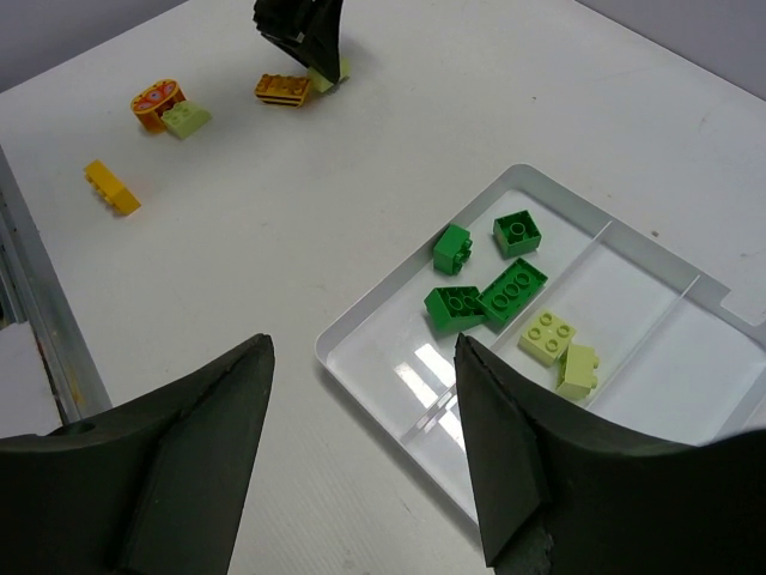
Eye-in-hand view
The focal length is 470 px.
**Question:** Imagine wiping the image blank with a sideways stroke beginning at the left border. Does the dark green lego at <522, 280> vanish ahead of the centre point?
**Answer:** no

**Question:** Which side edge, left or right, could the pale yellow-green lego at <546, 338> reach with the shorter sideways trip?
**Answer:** right

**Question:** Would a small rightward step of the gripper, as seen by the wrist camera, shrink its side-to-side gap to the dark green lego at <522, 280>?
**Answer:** yes

